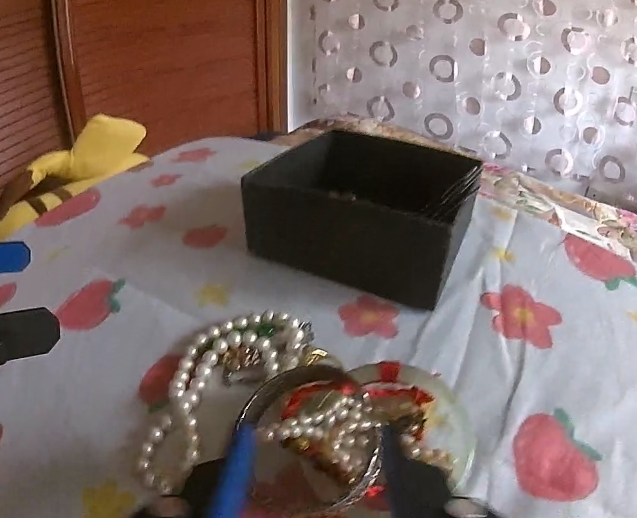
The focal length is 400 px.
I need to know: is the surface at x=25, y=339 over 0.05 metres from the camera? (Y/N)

Y

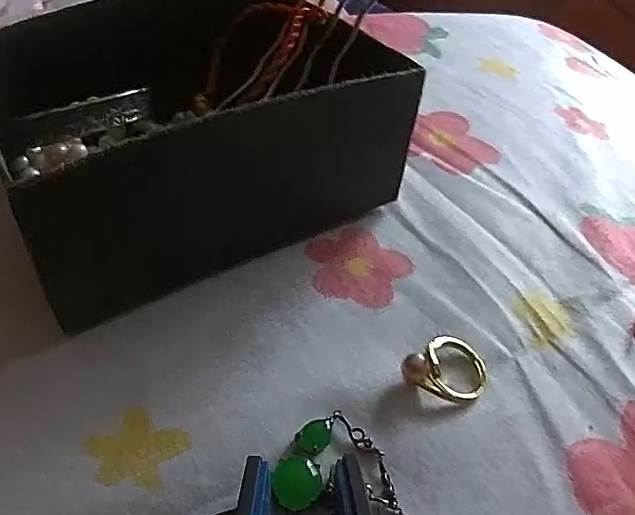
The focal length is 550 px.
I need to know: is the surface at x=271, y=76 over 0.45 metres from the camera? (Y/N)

N

